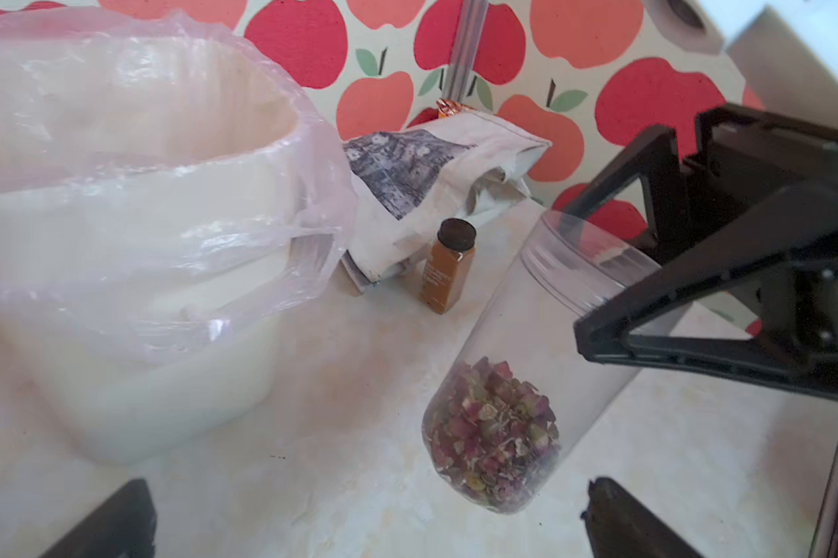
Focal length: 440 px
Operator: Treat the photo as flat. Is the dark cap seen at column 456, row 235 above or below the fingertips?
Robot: Above
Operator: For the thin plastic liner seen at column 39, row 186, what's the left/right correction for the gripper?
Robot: 14.8 cm left
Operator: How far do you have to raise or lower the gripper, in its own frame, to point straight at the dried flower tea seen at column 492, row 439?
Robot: 7.2 cm down
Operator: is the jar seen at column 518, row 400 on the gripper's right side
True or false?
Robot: True
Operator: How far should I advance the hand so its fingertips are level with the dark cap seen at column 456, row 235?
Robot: 38.7 cm
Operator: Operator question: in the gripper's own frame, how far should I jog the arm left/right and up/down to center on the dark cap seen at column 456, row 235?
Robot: 9.6 cm right / 12.7 cm down
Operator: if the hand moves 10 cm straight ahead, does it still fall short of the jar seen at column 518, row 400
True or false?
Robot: False
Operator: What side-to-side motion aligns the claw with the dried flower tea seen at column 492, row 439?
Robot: 5.4 cm right
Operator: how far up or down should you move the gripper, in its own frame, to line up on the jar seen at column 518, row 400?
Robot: 5.1 cm down
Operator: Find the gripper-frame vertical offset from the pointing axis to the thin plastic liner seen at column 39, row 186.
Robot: 2.1 cm up
